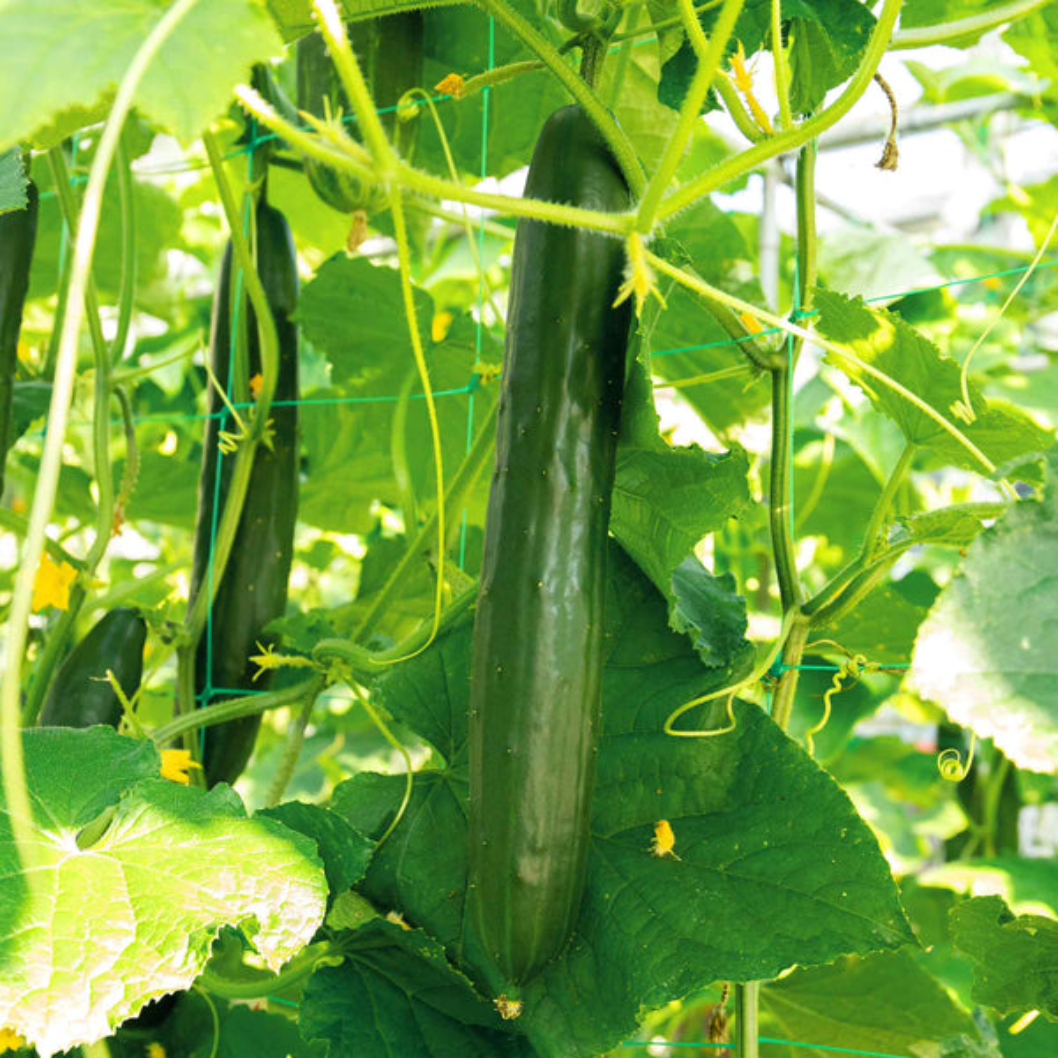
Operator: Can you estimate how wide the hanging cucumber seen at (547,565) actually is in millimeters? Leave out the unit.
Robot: 37
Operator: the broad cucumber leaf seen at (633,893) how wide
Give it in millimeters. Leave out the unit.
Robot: 182
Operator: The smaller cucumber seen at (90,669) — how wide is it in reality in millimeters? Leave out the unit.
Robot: 30
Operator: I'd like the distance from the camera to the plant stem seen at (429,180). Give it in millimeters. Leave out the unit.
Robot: 516
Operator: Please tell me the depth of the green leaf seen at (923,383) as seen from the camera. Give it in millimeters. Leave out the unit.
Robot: 640
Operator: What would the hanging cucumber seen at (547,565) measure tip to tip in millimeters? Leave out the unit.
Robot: 271
